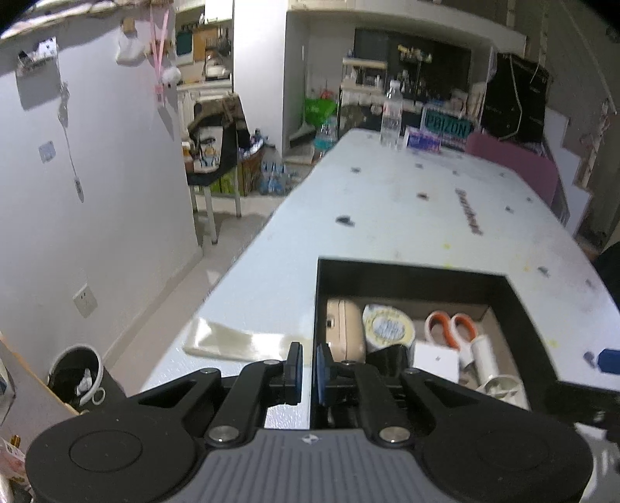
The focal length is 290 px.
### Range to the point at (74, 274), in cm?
Approx. 74.4 cm.

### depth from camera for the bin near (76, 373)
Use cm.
Approx. 71.1 cm.

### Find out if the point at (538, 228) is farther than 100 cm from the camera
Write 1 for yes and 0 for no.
0

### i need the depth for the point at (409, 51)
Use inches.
Approx. 56.0 in.

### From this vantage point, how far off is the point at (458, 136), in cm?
Approx. 161.2 cm.

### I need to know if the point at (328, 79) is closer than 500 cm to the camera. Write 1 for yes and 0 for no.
1

